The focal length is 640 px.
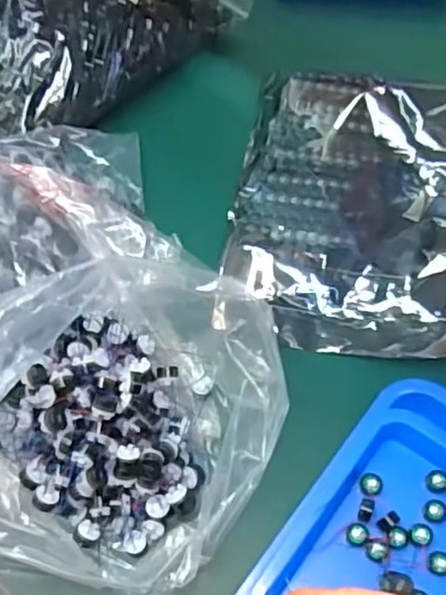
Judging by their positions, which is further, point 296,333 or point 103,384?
point 296,333

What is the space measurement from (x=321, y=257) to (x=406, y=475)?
0.781 feet

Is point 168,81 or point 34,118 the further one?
point 168,81

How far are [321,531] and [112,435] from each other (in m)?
0.216

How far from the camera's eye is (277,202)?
0.747m

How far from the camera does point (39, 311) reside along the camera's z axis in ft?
1.669

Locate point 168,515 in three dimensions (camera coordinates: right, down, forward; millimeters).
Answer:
(-52, 208, 590)

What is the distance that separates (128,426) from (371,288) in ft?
0.978

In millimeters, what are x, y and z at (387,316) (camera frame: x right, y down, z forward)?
(173, 23, 689)

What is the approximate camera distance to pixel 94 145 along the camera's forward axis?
769 millimetres

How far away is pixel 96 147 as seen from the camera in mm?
771

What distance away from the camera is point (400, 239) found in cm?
71.6

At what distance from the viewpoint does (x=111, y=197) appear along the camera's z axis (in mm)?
693

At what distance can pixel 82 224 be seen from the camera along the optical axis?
643 mm

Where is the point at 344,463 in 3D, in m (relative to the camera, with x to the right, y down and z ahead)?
(0.114, 0.158, 0.596)

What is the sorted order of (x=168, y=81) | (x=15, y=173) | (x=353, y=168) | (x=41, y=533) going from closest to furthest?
(x=41, y=533)
(x=15, y=173)
(x=353, y=168)
(x=168, y=81)

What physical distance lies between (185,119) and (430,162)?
332 millimetres

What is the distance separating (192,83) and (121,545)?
23.68 inches

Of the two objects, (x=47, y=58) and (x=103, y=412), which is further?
(x=47, y=58)

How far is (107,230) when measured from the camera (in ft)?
2.137

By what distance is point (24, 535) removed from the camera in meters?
0.531

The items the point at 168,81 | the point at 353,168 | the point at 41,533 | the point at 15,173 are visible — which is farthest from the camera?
the point at 168,81

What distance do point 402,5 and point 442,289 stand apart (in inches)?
18.05
